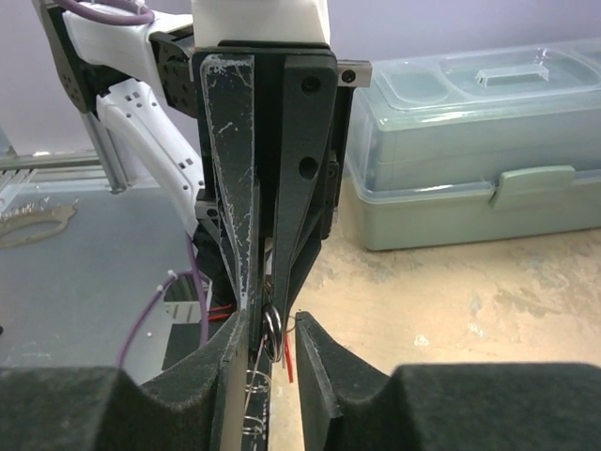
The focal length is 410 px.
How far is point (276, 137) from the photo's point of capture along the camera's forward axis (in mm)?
176

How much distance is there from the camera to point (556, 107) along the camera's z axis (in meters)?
0.48

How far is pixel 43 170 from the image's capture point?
82.1 centimetres

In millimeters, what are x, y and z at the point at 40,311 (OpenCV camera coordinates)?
(-364, 120, 545)

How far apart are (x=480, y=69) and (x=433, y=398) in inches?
24.00

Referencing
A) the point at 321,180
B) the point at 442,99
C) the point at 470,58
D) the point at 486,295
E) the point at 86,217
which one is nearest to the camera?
the point at 321,180

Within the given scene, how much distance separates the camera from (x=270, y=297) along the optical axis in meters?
0.17

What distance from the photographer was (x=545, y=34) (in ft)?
2.04

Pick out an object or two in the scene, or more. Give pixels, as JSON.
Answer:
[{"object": "split ring", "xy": [271, 331]}]

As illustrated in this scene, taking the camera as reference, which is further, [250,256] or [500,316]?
[500,316]

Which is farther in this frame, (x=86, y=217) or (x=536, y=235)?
(x=86, y=217)

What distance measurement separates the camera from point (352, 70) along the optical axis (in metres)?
0.18

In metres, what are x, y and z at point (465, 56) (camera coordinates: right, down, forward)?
(0.231, -0.237, 0.587)

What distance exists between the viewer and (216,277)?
47.1cm

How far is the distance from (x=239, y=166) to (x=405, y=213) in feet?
1.35

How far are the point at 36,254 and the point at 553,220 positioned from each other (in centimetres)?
78.5

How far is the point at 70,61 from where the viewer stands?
0.42 meters

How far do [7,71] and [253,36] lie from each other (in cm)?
88.7
